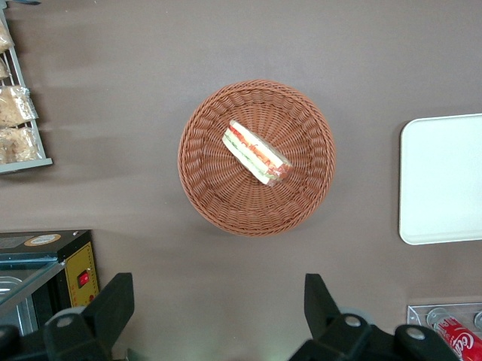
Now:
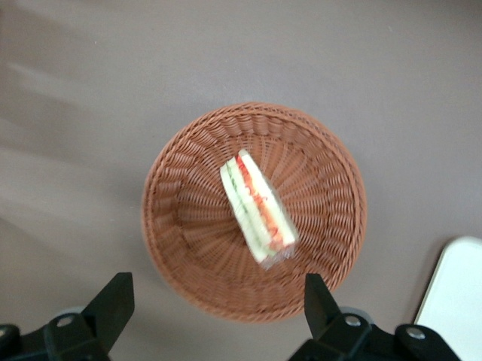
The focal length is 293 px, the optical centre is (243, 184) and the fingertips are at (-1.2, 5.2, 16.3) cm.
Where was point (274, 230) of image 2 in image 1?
[268, 161]
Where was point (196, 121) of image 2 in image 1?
[194, 113]
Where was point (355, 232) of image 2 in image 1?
[328, 146]
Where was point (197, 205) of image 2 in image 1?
[217, 170]
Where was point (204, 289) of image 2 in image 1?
[243, 222]
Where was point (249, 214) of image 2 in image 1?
[250, 159]
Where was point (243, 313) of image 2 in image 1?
[274, 228]
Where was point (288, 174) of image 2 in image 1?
[269, 124]
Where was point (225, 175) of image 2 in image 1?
[227, 142]
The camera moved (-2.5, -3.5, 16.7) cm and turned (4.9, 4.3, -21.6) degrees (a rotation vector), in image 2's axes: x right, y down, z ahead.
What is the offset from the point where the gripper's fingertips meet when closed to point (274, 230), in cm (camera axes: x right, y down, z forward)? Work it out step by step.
Match in image 1: (268, 161)
Lens distortion: small
Corrected for the turn = (268, 161) rotated by (-4.9, -4.3, 21.6) degrees = (248, 192)
Parallax in y = 192 − 230 = -38 px
Pixels from centre = 192 − 184 = 8 px
Depth = (focal length × move down − pixels from centre × move ahead) ÷ parallax = (293 × (-3.5) − 8 × 16.7) ÷ (-38) = (-1025.5 − 133.6) ÷ (-38) = -1159.1 ÷ (-38) = 30.5 cm
Right of the camera = (x − centre x) × depth ÷ focal length = (274 − 243) × 30.5 ÷ 293 = 3.2 cm
Down from the camera = (y − centre y) × depth ÷ focal length = (230 − 184) × 30.5 ÷ 293 = 4.8 cm
Offset = (right, down, depth) − fingertips = (3.2, 4.8, 30.5) − (-1.2, 5.2, 16.3) = (4.4, -0.4, 14.2) cm
Between the fingers? no
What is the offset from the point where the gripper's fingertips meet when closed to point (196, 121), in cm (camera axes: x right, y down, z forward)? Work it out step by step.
Match in image 1: (194, 113)
Lens distortion: small
Corrected for the turn = (194, 113) rotated by (-4.9, -4.3, 21.6) degrees = (198, 121)
Parallax in x = 198 − 196 = 2 px, too small to triangulate
Estimated depth ≈ 36.3 cm
Right of the camera = (x − centre x) × depth ÷ focal length = (196 − 243) × 36.3 ÷ 293 = -5.8 cm
Down from the camera = (y − centre y) × depth ÷ focal length = (121 − 184) × 36.3 ÷ 293 = -7.8 cm
Offset = (right, down, depth) − fingertips = (-5.8, -7.8, 36.3) − (-1.2, 5.2, 16.3) = (-4.6, -13.0, 20.0) cm
Between the fingers? no
